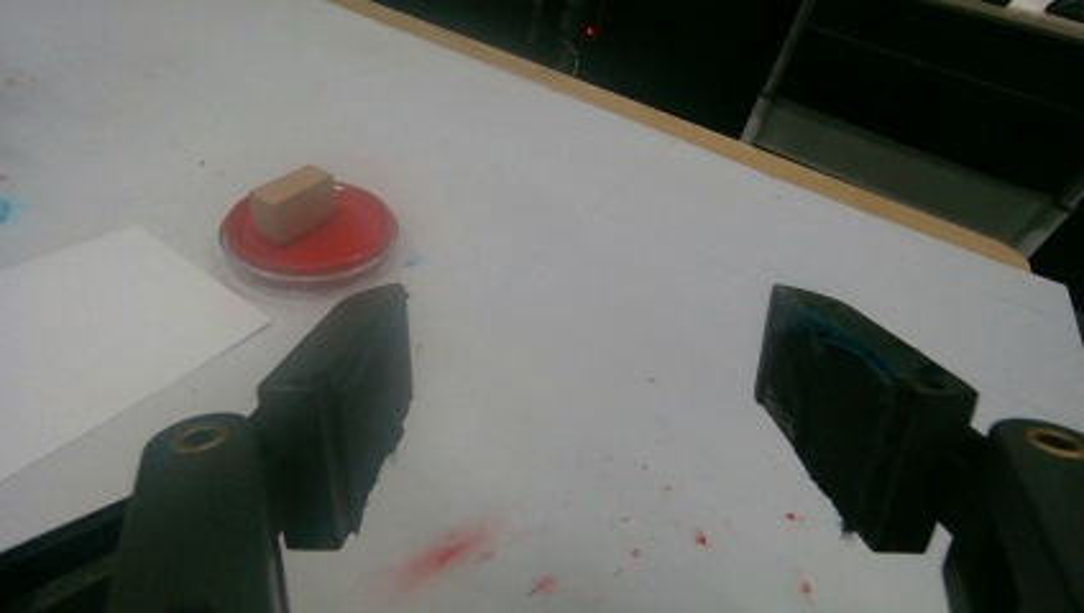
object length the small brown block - 39 millimetres
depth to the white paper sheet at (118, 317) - 223 millimetres
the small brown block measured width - 25 millimetres
